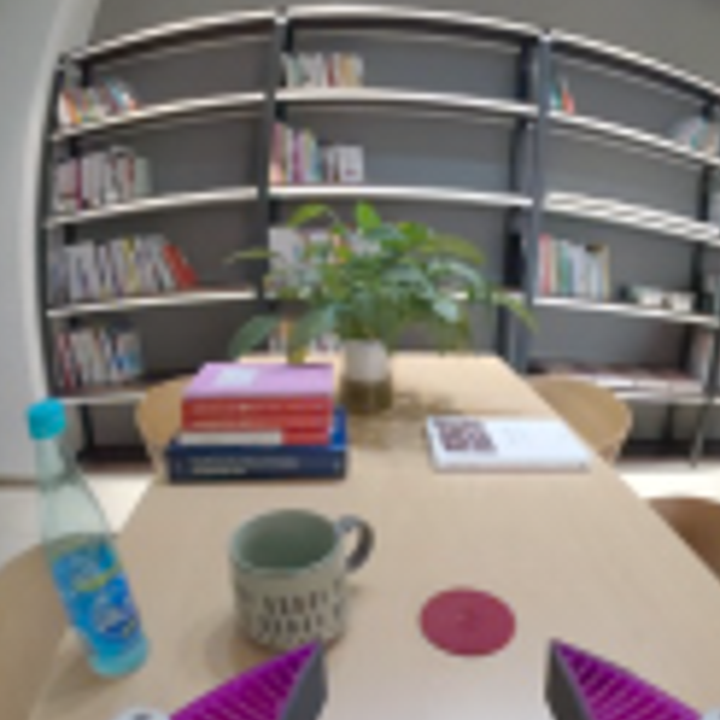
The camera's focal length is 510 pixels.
The actual distance between the surface at [488, 160] and the surface at [120, 354] is close to 1.9 meters.
In this image, the depth of the surface at [488, 160] is roughly 2.2 meters.
Measured in 3D, the distance from the surface at [658, 201] to the surface at [629, 96] is 0.6 meters.
From where the picture was taken, the surface at [658, 201] is about 2.2 meters away.
From the look of it, the surface at [120, 354] is 2.2 meters from the camera.
